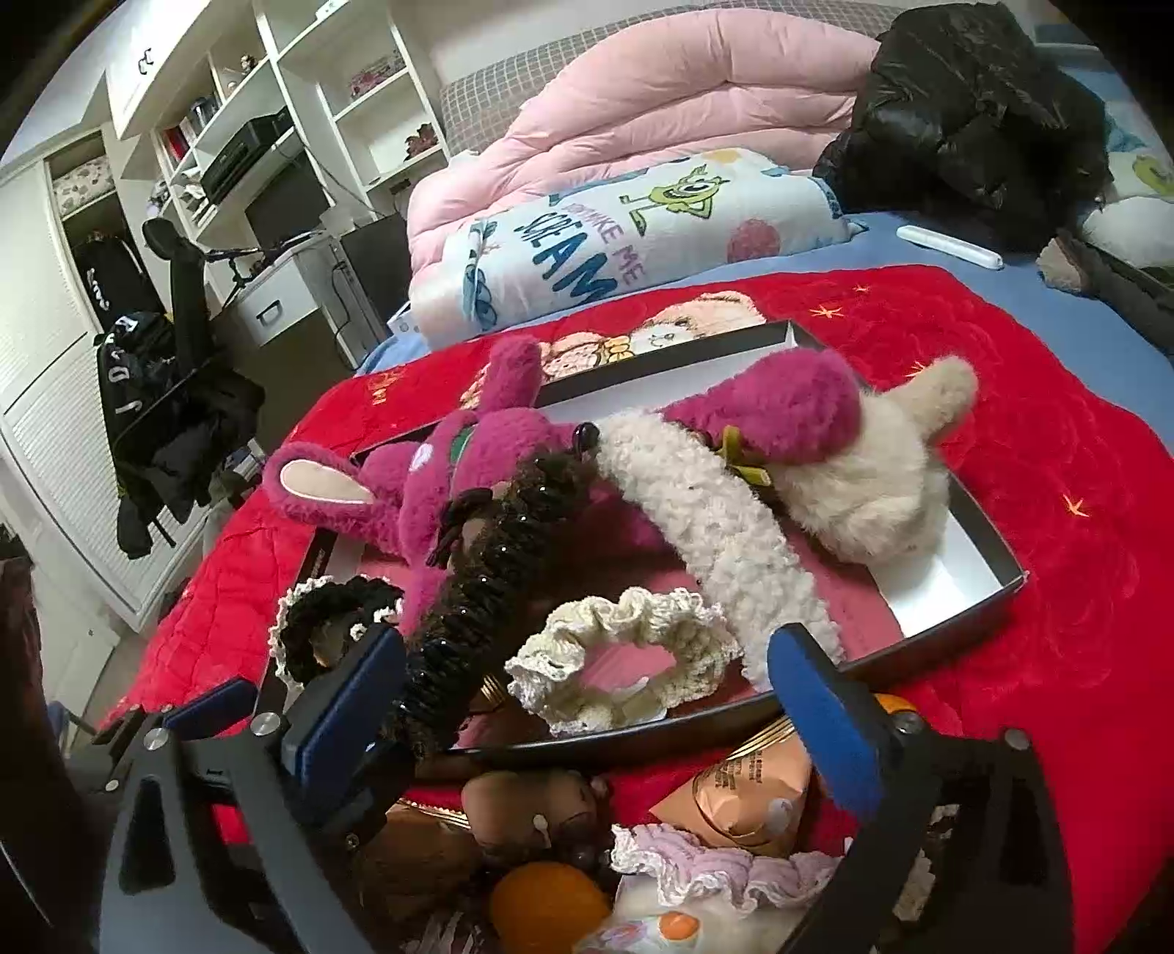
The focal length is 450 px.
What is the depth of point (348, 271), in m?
0.919
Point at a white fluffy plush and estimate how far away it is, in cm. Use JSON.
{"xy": [711, 518], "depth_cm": 13.3}
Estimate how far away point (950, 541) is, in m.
0.136
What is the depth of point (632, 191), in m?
0.577
